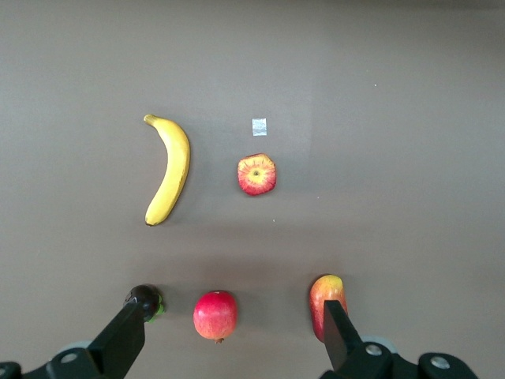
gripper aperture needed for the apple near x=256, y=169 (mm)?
About 61 mm.
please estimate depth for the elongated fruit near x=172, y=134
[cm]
About 51.0 cm.
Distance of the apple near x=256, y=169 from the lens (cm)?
About 48.6 cm.
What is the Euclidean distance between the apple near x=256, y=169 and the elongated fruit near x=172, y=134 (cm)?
About 15.5 cm.
